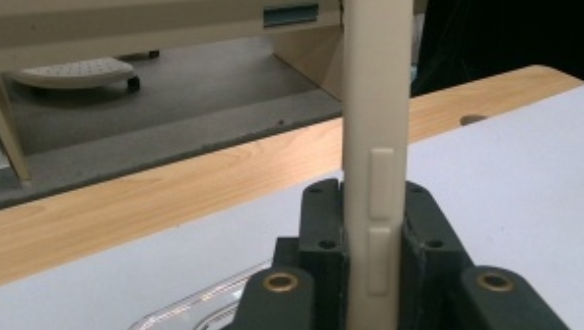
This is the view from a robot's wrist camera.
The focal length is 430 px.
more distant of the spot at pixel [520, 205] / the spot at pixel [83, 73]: the spot at pixel [83, 73]
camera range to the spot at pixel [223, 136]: 1.53 meters
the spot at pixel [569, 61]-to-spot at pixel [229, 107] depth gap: 0.41 meters
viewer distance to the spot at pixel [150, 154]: 1.42 meters
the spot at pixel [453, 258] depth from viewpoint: 0.07 meters
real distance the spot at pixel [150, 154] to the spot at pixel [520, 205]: 1.27 meters
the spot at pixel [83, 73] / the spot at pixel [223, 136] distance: 0.56 meters
